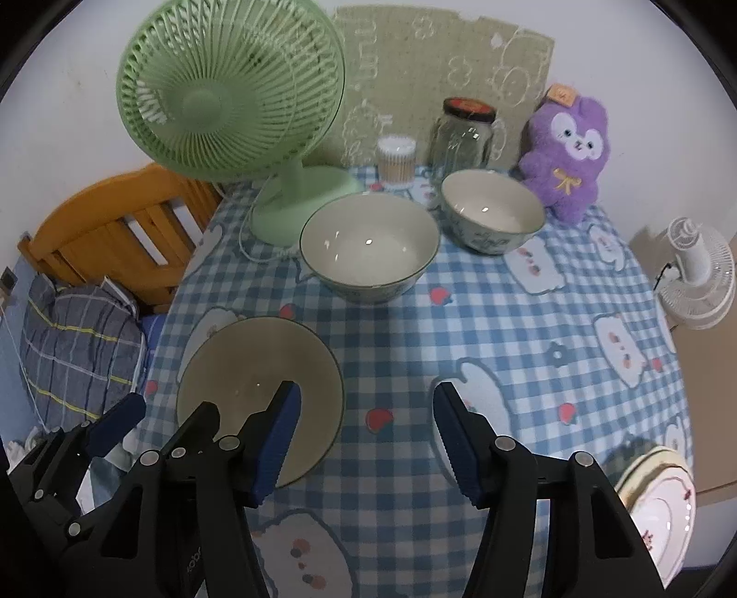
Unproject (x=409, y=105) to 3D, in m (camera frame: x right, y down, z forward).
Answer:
(0.063, -0.313, 0.332)

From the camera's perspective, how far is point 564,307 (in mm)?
275

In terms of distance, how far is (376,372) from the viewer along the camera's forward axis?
25.2 cm

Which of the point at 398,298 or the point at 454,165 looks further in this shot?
the point at 454,165

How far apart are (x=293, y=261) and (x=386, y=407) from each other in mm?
200

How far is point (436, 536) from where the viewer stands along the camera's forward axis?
0.17 m

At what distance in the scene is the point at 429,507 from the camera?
7.36 inches

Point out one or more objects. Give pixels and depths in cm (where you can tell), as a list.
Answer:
- checked worktop (507, 331): 26.4 cm
- green fan (231, 88)

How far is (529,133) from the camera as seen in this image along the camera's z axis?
1.056 feet

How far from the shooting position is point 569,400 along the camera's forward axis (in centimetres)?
22.0

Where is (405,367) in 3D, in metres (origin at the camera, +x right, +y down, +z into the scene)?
(0.035, 0.046, 0.253)

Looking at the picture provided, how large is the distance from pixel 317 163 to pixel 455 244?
27.1 centimetres

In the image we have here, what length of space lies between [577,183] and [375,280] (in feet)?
1.11

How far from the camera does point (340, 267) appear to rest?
11.08 inches

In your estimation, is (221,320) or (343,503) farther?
(221,320)

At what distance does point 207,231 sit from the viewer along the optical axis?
1.225ft

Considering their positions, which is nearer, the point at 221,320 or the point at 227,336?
the point at 227,336

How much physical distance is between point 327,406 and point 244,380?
79 mm
